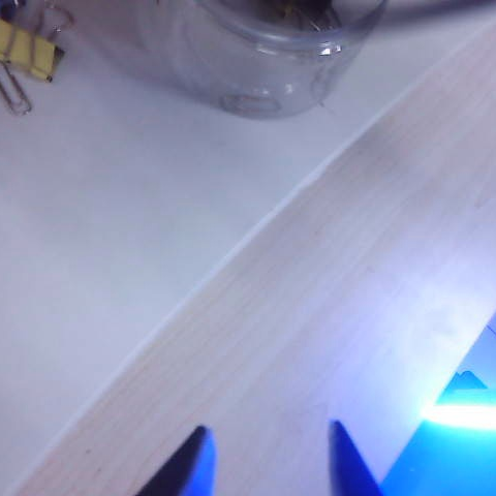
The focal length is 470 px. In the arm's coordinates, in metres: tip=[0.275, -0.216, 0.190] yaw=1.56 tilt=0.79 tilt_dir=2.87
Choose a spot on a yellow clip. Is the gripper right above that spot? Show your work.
Yellow clip: pixel (11, 41)
Going straight down, the gripper lands at: (216, 393)
Gap right in the image ≈ -0.102 m
Gap up in the image ≈ 0.144 m
Image right, in the arm's axes = (cos(yaw), sin(yaw)) = (cos(1.56), sin(1.56)) = (0.011, 1.000)
Image up, in the arm's axes = (-sin(yaw), cos(yaw)) = (-1.000, 0.011)
Move = gap right × image right + gap up × image up = -0.102 × (0.011, 1.000) + 0.144 × (-1.000, 0.011) = (-0.145, -0.100) m
New position = tip + move = (0.275, -0.216) + (-0.145, -0.100) = (0.130, -0.316) m
Distance to move = √((-0.145)² + (-0.100)²) = 0.176 m
Lined up (within 0.02 m)? 0.176 ≥ 0.02, so no
